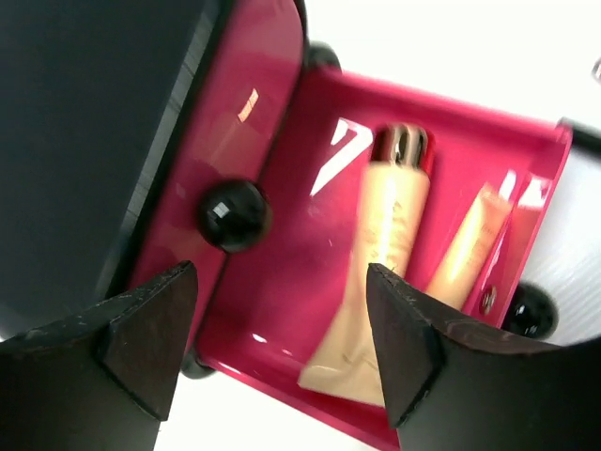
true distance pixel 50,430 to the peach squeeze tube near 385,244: 14.8 cm
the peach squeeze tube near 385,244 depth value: 18.1 cm
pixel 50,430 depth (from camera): 6.5 cm
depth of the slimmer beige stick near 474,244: 17.8 cm
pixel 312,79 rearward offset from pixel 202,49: 6.5 cm
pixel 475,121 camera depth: 17.4 cm
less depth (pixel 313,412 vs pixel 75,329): pixel 75,329
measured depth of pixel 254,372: 20.0 cm
